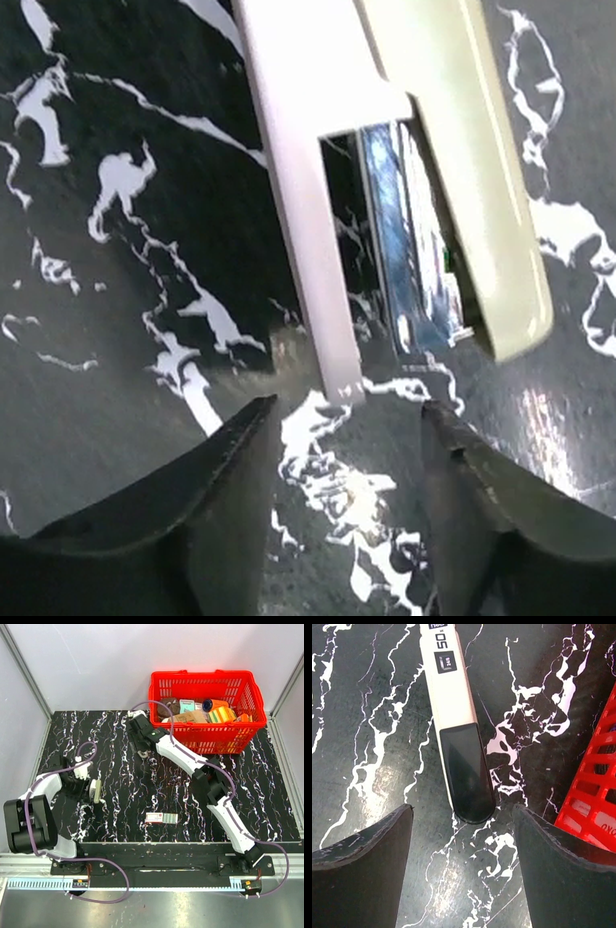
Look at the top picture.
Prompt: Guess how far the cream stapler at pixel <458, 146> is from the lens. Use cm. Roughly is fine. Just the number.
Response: 12

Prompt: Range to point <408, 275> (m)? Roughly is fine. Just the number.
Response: 0.13

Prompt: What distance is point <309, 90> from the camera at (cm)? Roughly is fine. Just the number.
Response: 11

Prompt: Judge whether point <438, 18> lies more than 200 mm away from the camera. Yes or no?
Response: No

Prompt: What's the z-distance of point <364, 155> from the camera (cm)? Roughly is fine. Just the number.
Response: 12

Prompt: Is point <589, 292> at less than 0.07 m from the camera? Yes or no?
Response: No

